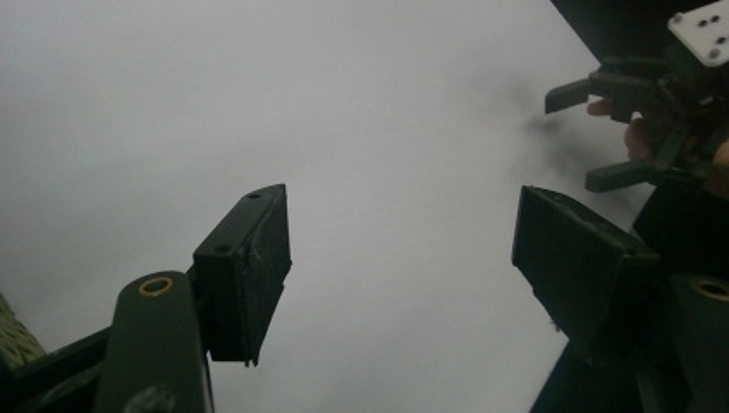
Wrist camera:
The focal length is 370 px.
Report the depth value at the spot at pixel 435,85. It's 33.7 centimeters away.
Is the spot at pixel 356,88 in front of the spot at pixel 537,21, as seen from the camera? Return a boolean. true
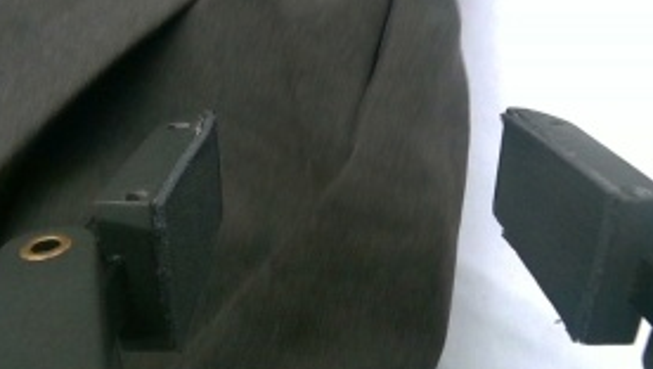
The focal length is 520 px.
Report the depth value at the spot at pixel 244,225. It's 13.3 centimeters away.
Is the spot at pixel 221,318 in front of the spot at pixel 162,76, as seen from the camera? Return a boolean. true
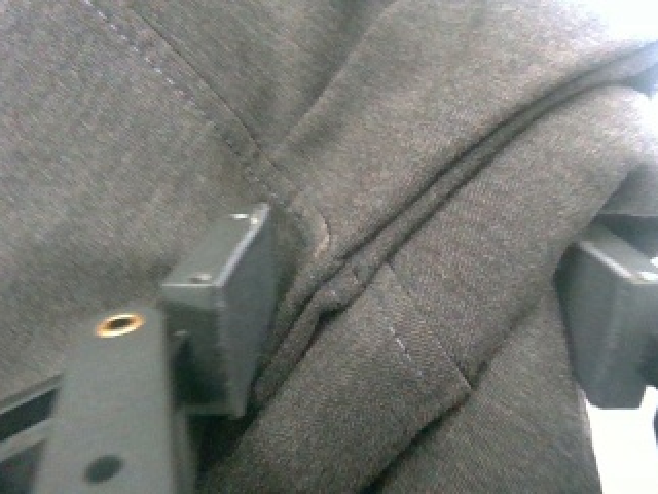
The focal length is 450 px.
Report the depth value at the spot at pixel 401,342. It's 8.6 centimeters away.
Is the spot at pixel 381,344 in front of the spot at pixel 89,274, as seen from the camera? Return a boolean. true
